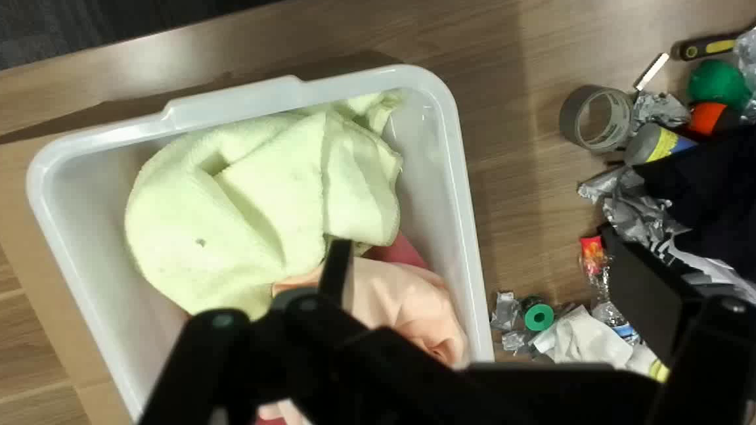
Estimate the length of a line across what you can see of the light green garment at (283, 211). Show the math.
Physical size ≈ 20.4 cm
Edge pixels: (127, 244), (395, 189)
Apparent size = √((395 - 127)² + (244 - 189)²) = 274 px
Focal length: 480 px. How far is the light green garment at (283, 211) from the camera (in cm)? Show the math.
Depth = focal length × physical size / apparent size = 480 × 20.4 / 274 = 35.7 cm
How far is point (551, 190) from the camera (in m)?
0.73
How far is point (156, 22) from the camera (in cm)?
130.7
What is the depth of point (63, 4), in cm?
127.1
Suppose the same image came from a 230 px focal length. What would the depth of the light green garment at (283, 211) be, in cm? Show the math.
Depth = focal length × physical size / apparent size = 230 × 20.4 / 274 = 17.1 cm
